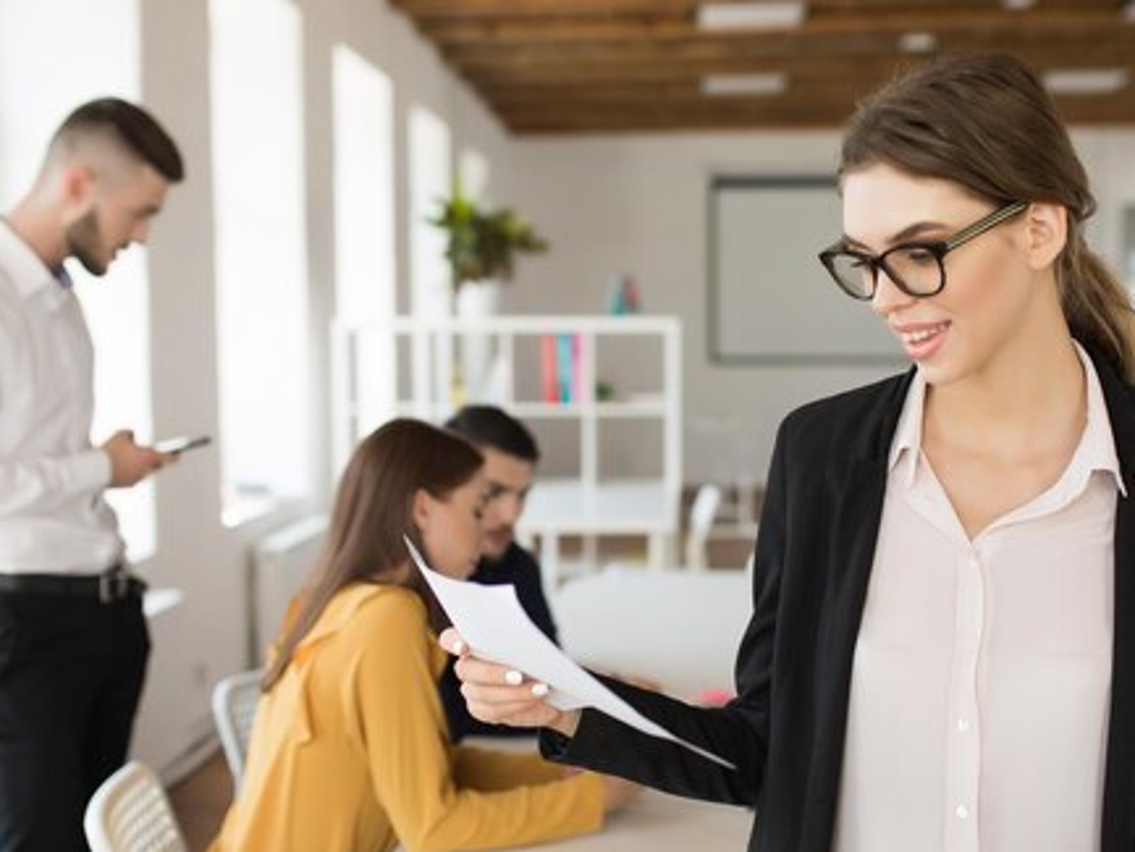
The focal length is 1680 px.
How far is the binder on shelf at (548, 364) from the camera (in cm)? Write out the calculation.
Edge pixels: (547, 334), (550, 404)
Physical size ≈ 27.5 cm
Apparent size = √((550 - 547)² + (404 - 334)²) = 70 px
Distance from the camera = focal length · physical size / apparent size = 1680 · 27.5 / 70 = 660.0 cm
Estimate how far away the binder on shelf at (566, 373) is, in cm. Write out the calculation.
Edge pixels: (568, 334), (568, 403)
Physical size ≈ 27.3 cm
Apparent size = 403 - 334 = 69 px
Distance from the camera = focal length · physical size / apparent size = 1680 · 27.3 / 69 = 664.7 cm
